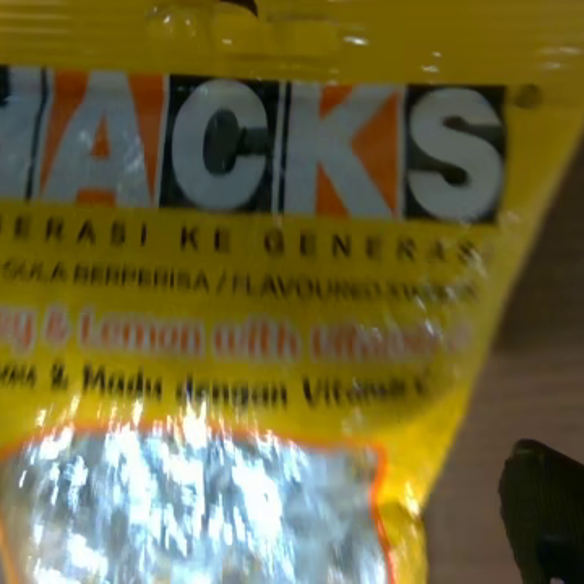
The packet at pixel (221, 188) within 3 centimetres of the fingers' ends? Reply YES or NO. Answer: NO
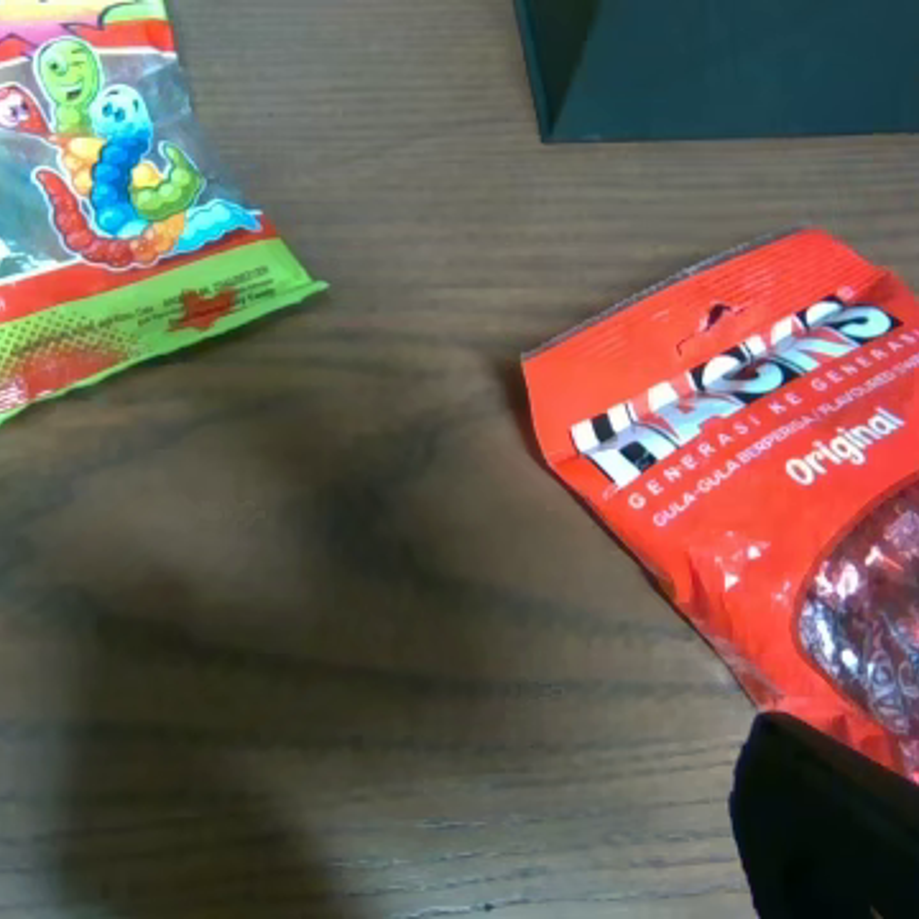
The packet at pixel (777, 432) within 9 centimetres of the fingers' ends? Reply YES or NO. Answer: NO
